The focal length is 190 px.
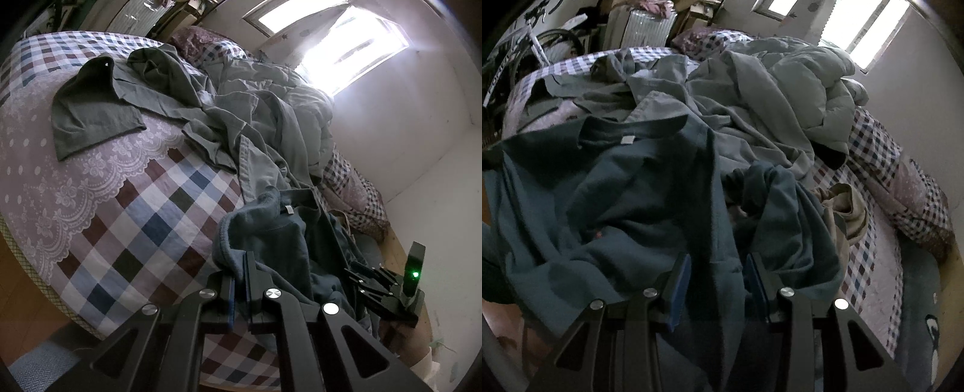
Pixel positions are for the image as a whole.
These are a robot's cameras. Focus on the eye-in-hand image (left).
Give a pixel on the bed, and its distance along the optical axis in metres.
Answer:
(145, 223), 0.163 metres

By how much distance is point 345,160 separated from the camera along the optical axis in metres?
1.035

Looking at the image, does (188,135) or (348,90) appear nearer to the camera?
(188,135)

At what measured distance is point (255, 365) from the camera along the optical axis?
0.185 meters

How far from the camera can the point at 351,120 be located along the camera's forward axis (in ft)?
3.762

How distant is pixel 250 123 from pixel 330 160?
2.425ft

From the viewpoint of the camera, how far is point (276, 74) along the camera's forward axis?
671 millimetres

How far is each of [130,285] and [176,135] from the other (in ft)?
0.677

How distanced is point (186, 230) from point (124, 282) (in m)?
0.085

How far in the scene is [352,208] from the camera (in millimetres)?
1034

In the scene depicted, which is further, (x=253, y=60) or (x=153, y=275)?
(x=253, y=60)

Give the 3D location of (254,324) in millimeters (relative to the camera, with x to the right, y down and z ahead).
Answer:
(7, 46, 64)

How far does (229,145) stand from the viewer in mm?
336

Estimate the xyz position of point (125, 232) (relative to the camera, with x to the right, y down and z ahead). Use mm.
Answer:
(-104, 22, 150)

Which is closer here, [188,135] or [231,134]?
[188,135]

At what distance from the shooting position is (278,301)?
2.73 inches

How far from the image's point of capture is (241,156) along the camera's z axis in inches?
13.09

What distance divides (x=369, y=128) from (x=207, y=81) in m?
1.416
